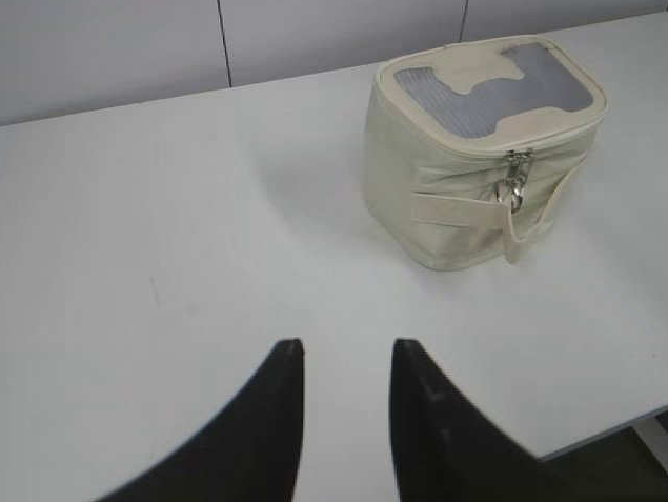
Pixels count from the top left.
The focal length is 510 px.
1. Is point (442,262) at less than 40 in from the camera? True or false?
true
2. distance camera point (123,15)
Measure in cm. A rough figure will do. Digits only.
58
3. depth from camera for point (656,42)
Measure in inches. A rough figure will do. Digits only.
31
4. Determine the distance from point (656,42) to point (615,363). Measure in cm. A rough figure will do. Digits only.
62
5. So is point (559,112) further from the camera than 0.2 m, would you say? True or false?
true
